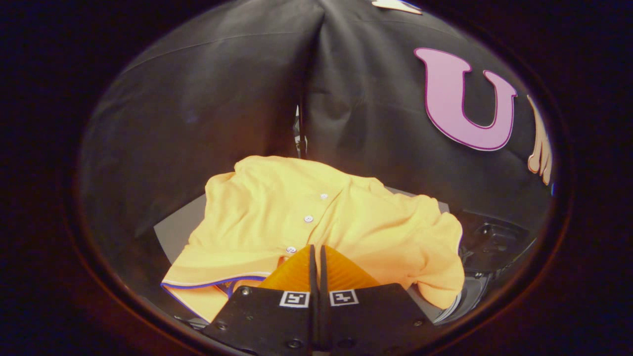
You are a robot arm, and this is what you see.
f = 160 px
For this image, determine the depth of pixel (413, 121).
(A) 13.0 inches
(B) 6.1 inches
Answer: (A)
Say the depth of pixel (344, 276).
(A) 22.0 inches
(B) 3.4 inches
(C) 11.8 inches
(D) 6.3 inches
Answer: (B)
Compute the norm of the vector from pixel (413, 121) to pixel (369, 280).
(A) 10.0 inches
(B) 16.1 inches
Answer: (B)
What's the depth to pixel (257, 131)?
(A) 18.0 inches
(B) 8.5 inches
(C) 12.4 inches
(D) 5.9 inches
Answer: (C)
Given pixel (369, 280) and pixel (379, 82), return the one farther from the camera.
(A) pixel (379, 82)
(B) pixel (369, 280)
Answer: (A)
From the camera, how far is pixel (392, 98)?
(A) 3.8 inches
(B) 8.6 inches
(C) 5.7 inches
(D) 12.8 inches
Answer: (D)
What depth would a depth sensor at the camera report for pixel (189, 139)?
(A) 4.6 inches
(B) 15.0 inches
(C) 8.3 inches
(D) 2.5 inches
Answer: (C)
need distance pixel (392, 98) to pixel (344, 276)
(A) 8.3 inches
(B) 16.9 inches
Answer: (B)
